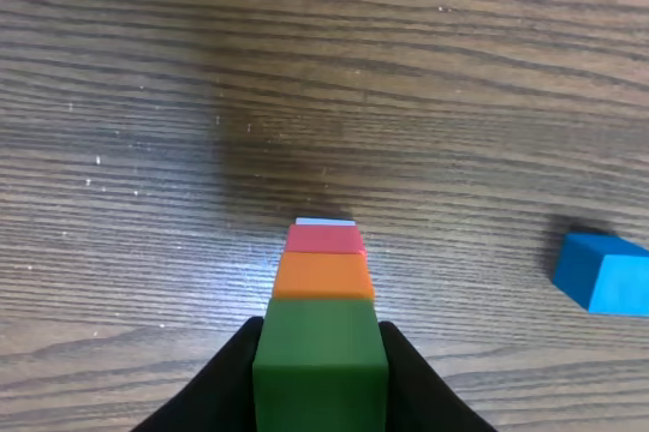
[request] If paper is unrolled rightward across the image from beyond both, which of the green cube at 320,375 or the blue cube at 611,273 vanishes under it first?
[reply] the green cube
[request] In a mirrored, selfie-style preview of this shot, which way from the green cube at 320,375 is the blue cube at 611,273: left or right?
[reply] left
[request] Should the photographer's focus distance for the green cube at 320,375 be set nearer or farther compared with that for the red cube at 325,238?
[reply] nearer
